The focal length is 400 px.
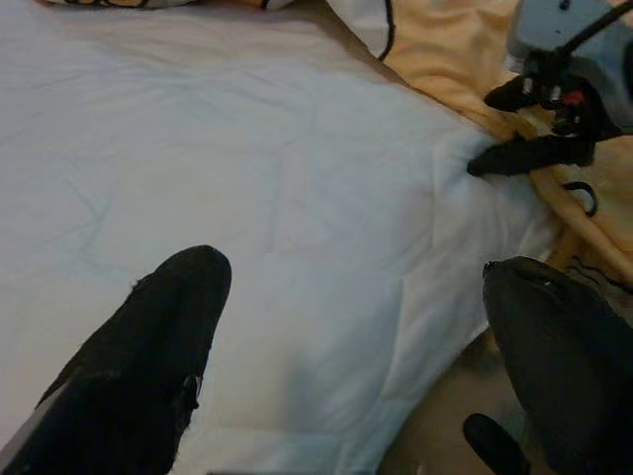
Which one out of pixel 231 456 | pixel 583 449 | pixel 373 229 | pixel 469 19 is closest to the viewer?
pixel 583 449

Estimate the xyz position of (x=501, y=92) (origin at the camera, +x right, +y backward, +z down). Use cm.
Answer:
(13.0, -28.1, -10.6)

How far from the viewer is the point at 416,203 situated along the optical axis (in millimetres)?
304

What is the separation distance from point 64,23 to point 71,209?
0.865ft

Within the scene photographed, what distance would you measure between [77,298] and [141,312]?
8.58 inches

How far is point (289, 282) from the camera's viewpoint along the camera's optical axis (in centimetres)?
26.2

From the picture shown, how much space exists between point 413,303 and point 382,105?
173mm

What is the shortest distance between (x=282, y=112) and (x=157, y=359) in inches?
11.88

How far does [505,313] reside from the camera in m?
0.089

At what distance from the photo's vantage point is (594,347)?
0.216 ft

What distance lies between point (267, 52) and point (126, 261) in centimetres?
24.2

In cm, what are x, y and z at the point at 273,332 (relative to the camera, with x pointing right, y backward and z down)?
(-2.7, -24.7, 5.5)

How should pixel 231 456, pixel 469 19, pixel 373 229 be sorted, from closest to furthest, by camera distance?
pixel 231 456, pixel 373 229, pixel 469 19

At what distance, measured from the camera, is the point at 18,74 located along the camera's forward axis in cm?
37.5

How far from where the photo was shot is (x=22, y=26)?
16.48 inches

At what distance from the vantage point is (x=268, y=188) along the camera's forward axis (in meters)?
0.296

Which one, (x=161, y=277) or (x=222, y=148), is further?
(x=222, y=148)

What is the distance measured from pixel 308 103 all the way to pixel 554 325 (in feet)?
1.005

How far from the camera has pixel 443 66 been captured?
335mm

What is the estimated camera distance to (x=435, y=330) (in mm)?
294

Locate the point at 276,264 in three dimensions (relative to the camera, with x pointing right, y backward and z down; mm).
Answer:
(-27, -267, 15)

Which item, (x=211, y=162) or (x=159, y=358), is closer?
(x=159, y=358)

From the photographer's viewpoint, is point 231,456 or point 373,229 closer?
point 231,456
